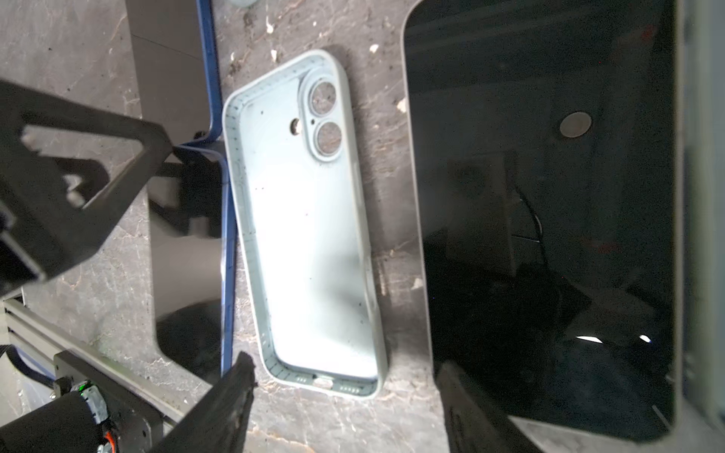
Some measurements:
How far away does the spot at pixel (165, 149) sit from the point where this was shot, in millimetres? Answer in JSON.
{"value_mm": 149}
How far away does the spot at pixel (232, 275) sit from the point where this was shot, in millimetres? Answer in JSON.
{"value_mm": 162}
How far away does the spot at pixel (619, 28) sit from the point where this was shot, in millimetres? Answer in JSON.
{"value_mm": 71}
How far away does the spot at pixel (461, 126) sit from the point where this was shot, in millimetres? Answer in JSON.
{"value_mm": 90}
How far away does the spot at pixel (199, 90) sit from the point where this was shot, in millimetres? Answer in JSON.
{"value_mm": 148}
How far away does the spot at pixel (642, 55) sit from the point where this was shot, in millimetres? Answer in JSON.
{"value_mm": 69}
